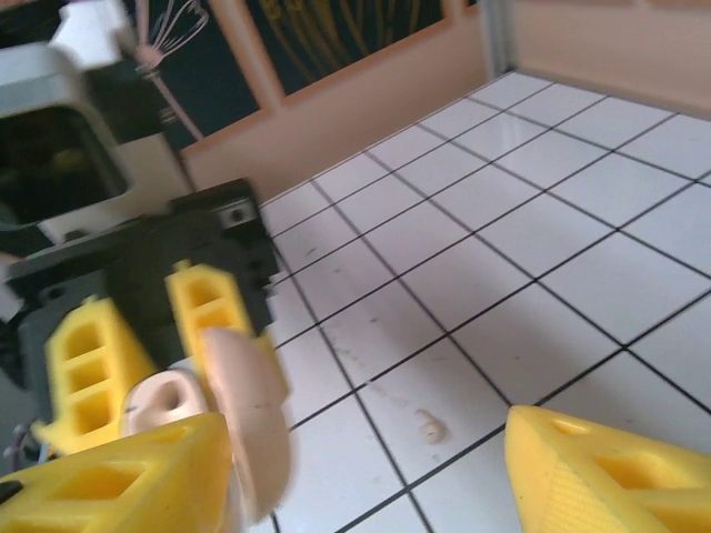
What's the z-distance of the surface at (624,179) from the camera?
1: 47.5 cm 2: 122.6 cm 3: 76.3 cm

1

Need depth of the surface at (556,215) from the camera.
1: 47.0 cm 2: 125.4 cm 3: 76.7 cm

1

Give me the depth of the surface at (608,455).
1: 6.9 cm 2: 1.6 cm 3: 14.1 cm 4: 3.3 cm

1

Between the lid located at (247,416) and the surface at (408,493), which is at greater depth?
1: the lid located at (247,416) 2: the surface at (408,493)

2

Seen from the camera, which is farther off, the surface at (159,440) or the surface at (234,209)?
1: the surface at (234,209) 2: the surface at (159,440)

1

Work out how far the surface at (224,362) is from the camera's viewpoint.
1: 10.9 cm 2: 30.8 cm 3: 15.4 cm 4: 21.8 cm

1

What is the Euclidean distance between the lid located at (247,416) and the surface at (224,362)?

1.5 cm.

